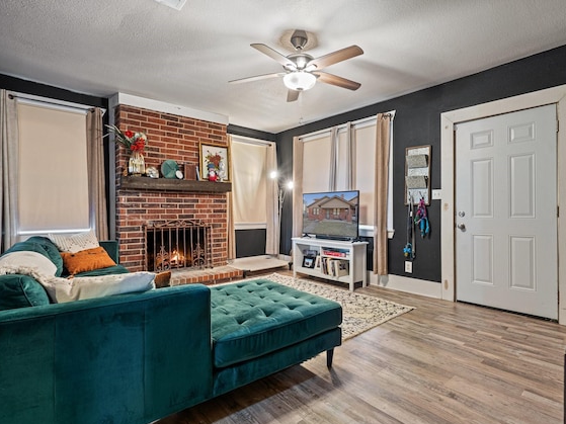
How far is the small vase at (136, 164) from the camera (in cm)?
387.1
